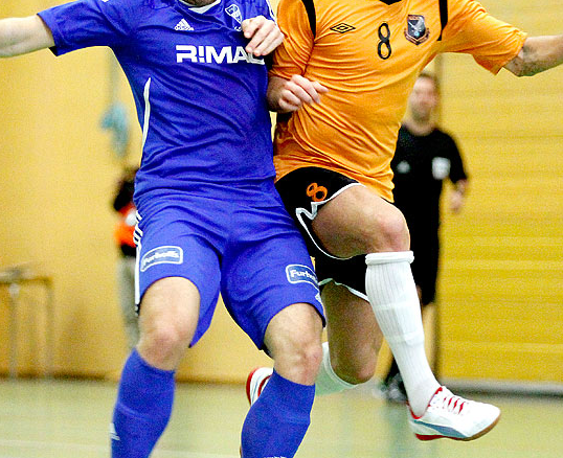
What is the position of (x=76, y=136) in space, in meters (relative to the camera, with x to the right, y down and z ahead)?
(-2.13, -0.97, 31.55)

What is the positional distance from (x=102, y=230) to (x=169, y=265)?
2271 cm

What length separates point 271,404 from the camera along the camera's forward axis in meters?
8.83

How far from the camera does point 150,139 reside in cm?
933

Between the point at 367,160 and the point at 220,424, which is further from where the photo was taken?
the point at 220,424

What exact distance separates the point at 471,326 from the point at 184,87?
58.6 feet

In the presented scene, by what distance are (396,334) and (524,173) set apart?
16383 millimetres

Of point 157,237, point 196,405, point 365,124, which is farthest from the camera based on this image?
point 196,405

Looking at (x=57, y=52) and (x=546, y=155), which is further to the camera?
(x=546, y=155)

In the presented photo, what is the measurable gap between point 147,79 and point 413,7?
4.54 feet

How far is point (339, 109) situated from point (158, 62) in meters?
1.27

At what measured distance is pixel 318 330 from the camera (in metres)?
8.88

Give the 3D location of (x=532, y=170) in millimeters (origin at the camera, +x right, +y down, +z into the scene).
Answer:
(2195, -509, 26514)

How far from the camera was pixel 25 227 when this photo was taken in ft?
106

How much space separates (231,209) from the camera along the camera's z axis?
909cm

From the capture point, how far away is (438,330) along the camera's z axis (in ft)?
89.4

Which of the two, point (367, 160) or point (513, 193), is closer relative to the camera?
point (367, 160)

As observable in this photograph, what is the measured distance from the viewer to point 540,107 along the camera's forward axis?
86.8 feet

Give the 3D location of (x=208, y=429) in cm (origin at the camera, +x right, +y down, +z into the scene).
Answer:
(-45, 124, 1875)

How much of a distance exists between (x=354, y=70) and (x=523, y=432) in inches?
347

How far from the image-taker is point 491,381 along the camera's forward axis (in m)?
26.8

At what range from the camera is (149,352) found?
8514mm

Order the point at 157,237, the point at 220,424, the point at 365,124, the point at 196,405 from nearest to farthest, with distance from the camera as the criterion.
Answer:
the point at 157,237 < the point at 365,124 < the point at 220,424 < the point at 196,405
